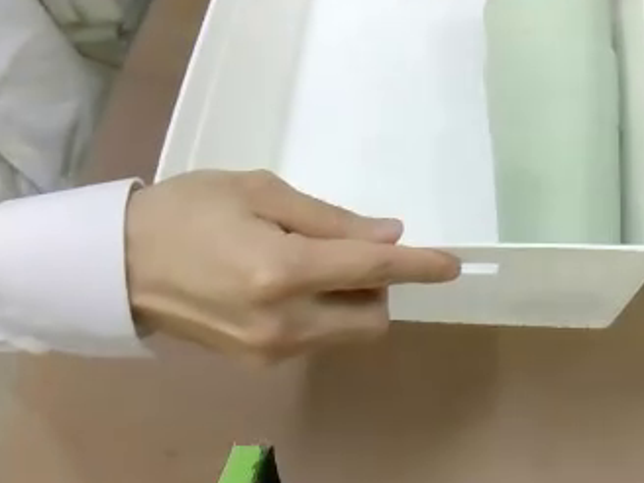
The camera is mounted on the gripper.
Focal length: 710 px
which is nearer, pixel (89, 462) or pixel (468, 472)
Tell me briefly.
Pixel (468, 472) is closer to the camera.
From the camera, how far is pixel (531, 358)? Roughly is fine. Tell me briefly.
The depth is 52 centimeters.
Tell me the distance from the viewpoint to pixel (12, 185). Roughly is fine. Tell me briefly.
The depth is 70 centimeters.
